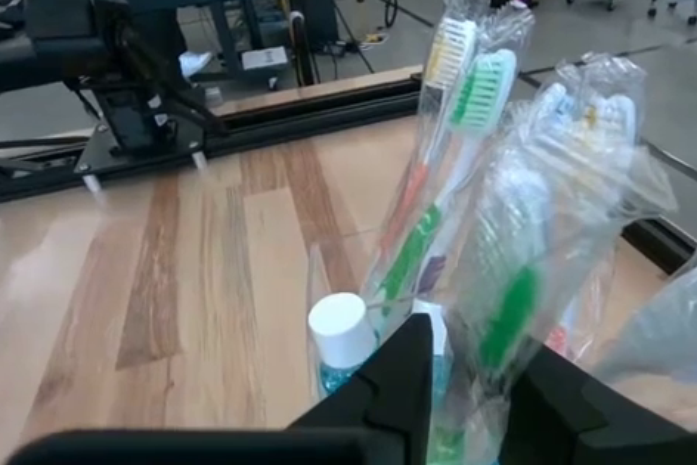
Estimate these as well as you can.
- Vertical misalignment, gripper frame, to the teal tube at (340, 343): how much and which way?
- Down 3.9 centimetres.
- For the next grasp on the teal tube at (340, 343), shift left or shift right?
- Left.
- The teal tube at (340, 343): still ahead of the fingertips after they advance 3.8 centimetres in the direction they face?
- Yep.
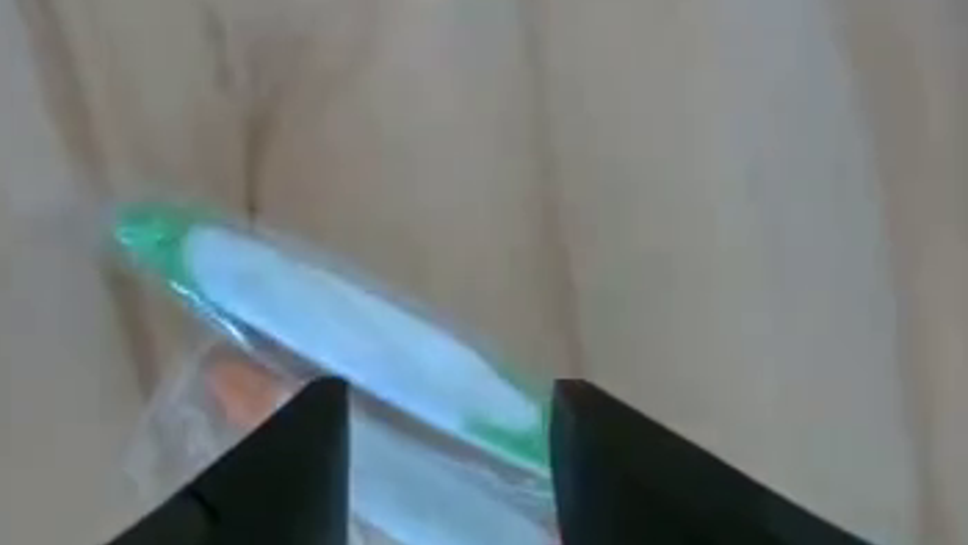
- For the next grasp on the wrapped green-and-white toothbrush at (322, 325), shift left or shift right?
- Left.
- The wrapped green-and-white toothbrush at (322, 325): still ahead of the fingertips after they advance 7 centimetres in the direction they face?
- Nope.
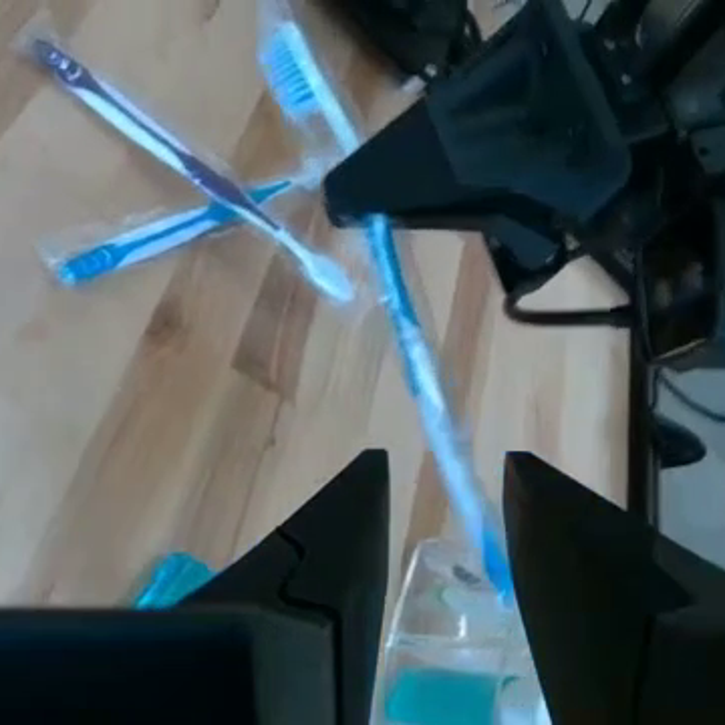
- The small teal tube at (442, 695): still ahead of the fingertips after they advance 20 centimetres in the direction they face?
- Nope.
